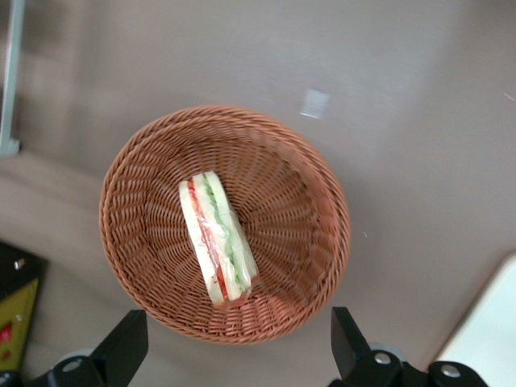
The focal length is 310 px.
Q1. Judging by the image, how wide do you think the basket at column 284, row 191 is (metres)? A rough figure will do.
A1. About 0.29m, judging by the image.

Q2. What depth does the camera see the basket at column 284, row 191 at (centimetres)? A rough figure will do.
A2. The depth is 39cm.

